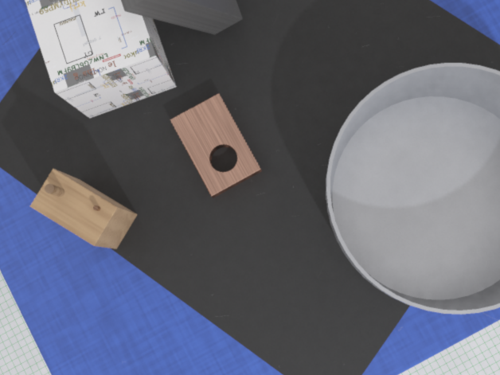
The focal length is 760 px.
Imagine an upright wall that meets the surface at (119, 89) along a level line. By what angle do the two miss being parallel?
0 deg

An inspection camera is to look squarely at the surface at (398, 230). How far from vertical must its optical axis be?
0 deg

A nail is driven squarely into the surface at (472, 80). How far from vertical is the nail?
88 deg

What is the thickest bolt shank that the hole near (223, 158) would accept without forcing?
1.0 inches

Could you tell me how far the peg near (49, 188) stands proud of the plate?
1.1 inches

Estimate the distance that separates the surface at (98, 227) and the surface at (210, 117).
5.7 inches

